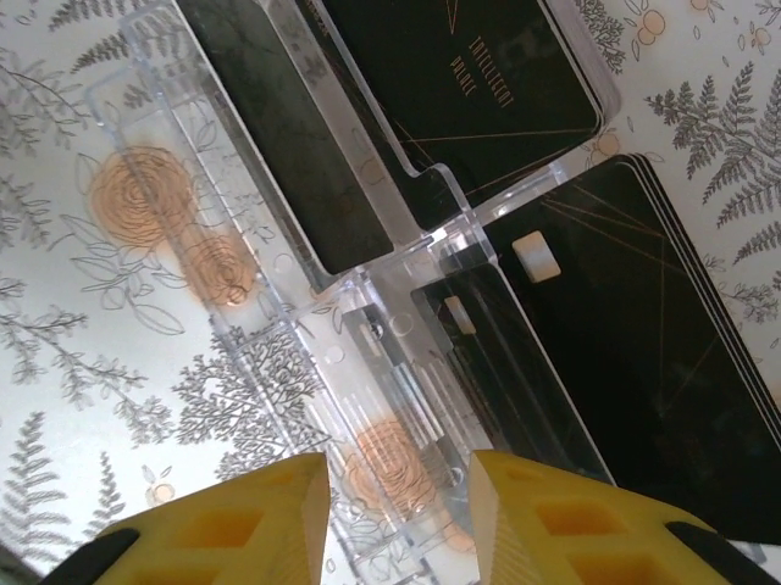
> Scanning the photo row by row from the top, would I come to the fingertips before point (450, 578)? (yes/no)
Yes.
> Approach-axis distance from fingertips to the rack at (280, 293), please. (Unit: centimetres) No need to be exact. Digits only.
10
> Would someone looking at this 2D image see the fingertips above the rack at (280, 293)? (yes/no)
No.
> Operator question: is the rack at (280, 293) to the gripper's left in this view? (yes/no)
Yes.
